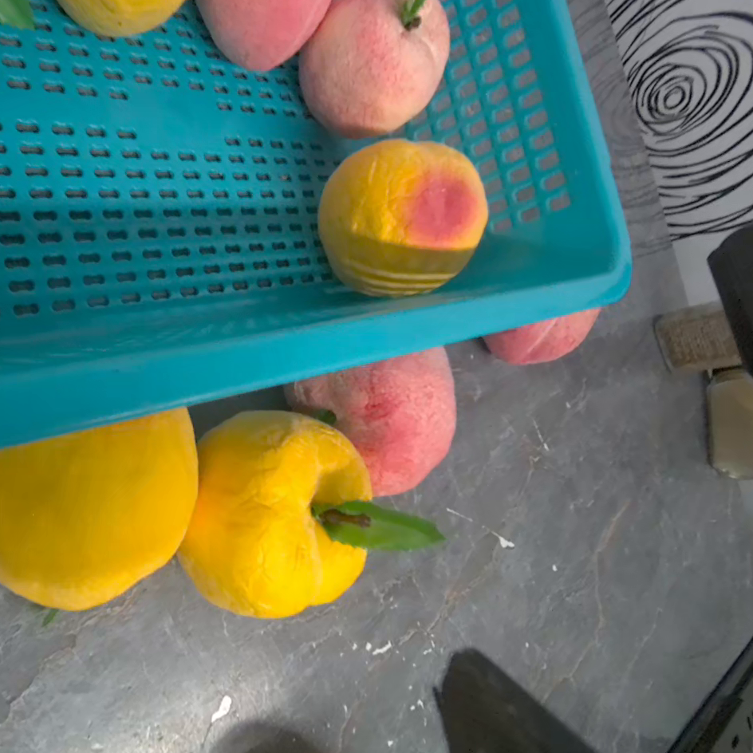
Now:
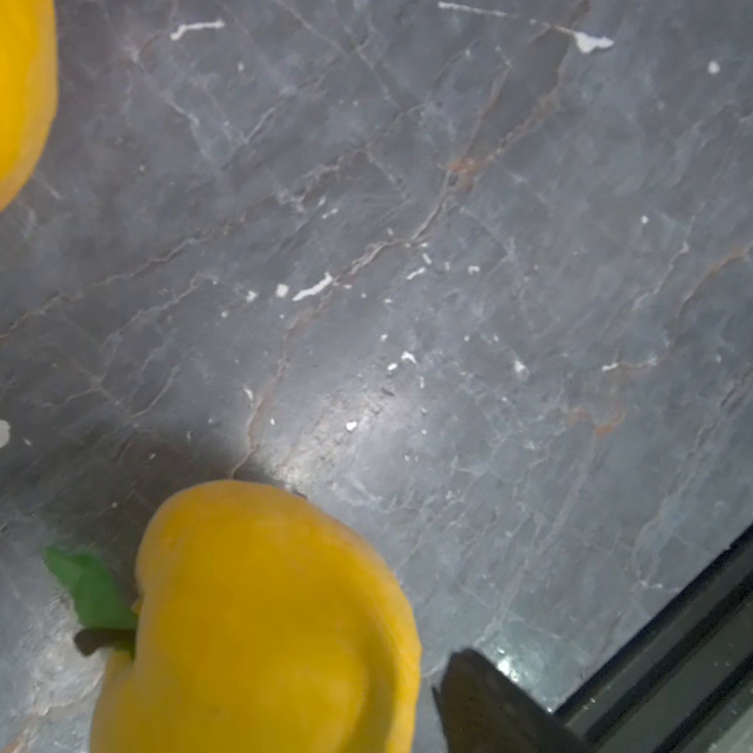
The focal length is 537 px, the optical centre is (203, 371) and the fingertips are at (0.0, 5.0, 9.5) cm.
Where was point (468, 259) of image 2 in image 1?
[451, 649]
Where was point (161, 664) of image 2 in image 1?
out of view
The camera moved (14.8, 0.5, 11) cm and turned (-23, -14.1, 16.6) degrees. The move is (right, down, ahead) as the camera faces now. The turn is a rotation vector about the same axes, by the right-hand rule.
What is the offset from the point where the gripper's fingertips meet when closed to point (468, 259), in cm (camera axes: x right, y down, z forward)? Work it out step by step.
In image 1: (451, 649)
Lens distortion: small
Without the rotation = (451, 649) rotated by (23, 14.1, -16.6) degrees = (646, 334)
Parallax in x = 646 - 468 = 178 px
Pixels from centre = 646 - 203 = 443 px
Depth = (focal length * move right - pixels from centre * move ahead) / parallax = (537 * 14.8 - 443 * 11) / 178 = (7947.6 - 4873) / 178 = 3074.6 / 178 = 17.3 cm
Right of the camera ~ 8.6 cm
Down from the camera ~ -3.4 cm
From the fingertips = (right, down, depth) - fingertips = (8.6, -3.4, 17.3) - (0.0, 5.0, 9.5) = (8.6, -8.4, 7.8) cm
Between the fingers? no
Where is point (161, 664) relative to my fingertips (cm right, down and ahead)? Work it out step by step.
In image 1: out of view, so can't triangulate
Depth by eye ~ 9.9 cm
Right of the camera ~ -0.8 cm
Down from the camera ~ 5.1 cm
From the fingertips = (right, down, depth) - fingertips = (-0.8, 5.1, 9.9) - (0.0, 5.0, 9.5) = (-0.8, 0.1, 0.4) cm
Between the fingers? yes
